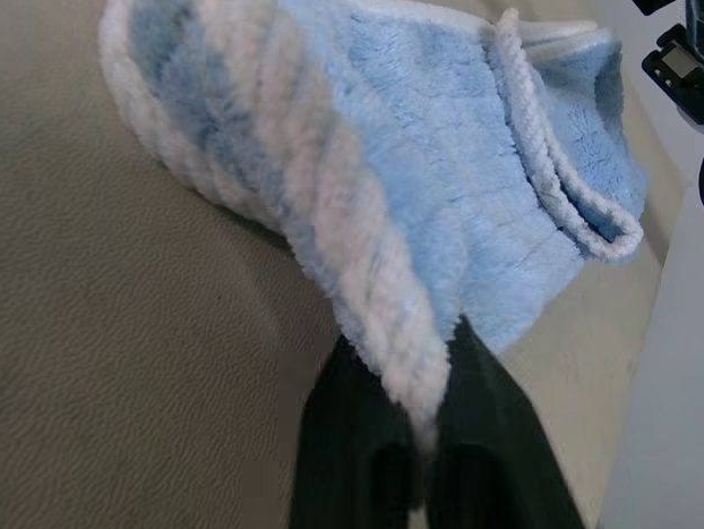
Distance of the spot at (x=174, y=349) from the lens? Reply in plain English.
From where the picture was taken, the spot at (x=174, y=349) is about 3.4 in away.
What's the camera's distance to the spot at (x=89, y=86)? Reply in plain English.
The distance between the lens and the spot at (x=89, y=86) is 3.3 in.
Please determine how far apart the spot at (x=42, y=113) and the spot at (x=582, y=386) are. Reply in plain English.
The spot at (x=42, y=113) and the spot at (x=582, y=386) sit about 8.4 in from each other.
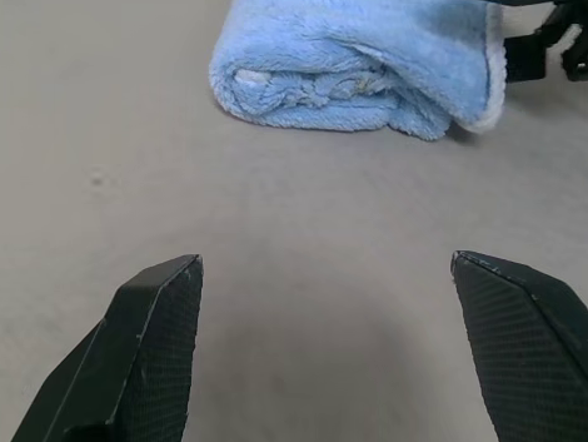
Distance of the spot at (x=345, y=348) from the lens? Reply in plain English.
From where the picture was taken, the spot at (x=345, y=348) is about 6.9 in away.
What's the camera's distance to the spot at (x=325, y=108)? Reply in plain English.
The distance between the lens and the spot at (x=325, y=108) is 9.9 in.
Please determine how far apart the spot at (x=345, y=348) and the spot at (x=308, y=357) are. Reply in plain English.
The spot at (x=345, y=348) and the spot at (x=308, y=357) sit about 0.6 in from each other.
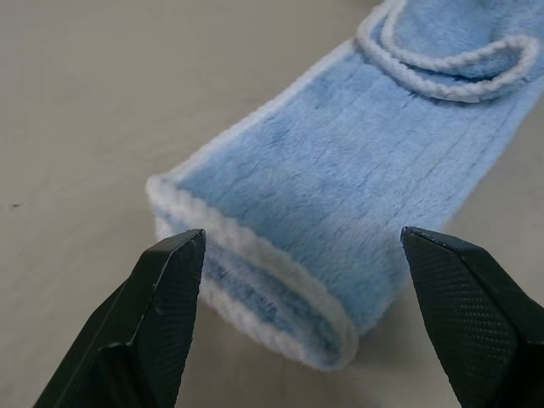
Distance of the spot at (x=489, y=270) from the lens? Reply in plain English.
From where the picture was taken, the spot at (x=489, y=270) is about 2.8 in away.
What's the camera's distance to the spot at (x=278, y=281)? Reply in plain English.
The distance between the lens and the spot at (x=278, y=281) is 4.2 in.
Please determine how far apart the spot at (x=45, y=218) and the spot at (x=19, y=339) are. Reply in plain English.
The spot at (x=45, y=218) and the spot at (x=19, y=339) sit about 2.2 in from each other.
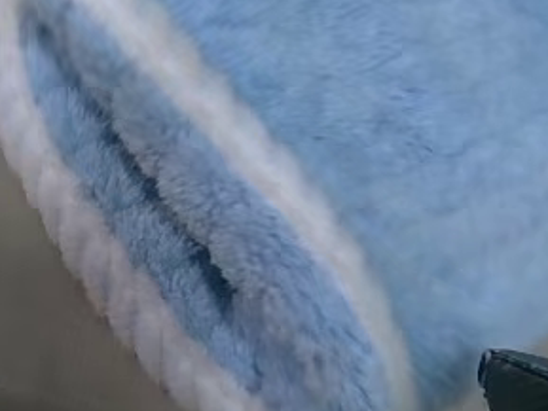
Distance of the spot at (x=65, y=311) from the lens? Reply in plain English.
From where the picture was taken, the spot at (x=65, y=311) is about 4.5 in away.
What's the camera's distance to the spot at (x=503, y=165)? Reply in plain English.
The distance between the lens and the spot at (x=503, y=165) is 6.0 in.
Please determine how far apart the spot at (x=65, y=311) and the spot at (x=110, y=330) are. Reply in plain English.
The spot at (x=65, y=311) and the spot at (x=110, y=330) sit about 0.3 in from each other.
